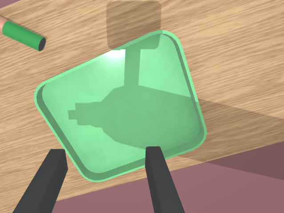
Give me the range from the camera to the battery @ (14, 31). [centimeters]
About 14.7 centimeters

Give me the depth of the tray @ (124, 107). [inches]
About 7.7 inches

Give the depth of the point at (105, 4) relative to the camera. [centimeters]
About 16.1 centimeters

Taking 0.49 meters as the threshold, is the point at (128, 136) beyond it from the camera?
No

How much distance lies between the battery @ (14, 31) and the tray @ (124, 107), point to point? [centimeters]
About 12.7 centimeters

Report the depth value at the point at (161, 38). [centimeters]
About 17.4 centimeters

